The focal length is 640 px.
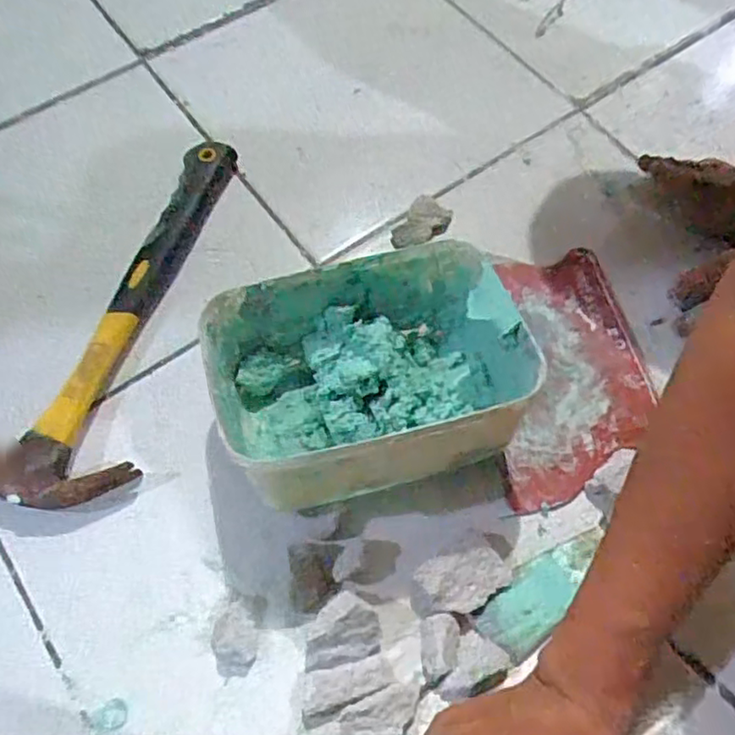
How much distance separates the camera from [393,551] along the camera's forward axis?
43.1 cm

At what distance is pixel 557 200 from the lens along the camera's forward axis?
0.553m

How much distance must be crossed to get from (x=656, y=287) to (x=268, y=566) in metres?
0.370

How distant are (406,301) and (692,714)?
0.304 m

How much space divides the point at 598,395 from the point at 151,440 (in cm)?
32.8

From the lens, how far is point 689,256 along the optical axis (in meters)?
0.537

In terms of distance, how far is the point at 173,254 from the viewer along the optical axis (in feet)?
1.677

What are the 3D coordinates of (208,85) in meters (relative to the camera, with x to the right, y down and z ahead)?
(-0.144, -0.255, 0.582)

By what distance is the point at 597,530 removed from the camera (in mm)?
430

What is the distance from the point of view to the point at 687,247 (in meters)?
0.541

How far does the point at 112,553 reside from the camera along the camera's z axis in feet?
1.410

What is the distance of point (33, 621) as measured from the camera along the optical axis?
41.3 centimetres

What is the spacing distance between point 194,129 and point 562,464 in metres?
0.424

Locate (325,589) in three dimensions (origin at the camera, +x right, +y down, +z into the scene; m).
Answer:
(-0.027, 0.144, 0.417)

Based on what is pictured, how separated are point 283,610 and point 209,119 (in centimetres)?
43.5

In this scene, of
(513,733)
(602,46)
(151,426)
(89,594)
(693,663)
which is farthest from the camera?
(602,46)

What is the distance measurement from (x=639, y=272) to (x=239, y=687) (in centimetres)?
43.0

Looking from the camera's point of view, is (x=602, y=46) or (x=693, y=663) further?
(x=602, y=46)

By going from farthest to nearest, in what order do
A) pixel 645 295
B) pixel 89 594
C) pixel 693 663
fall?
pixel 645 295 > pixel 89 594 > pixel 693 663

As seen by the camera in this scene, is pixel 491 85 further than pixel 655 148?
Yes

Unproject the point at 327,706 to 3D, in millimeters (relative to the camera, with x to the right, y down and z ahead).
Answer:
(-24, 204, 388)

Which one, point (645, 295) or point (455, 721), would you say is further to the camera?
point (645, 295)

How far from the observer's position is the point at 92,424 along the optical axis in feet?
1.513
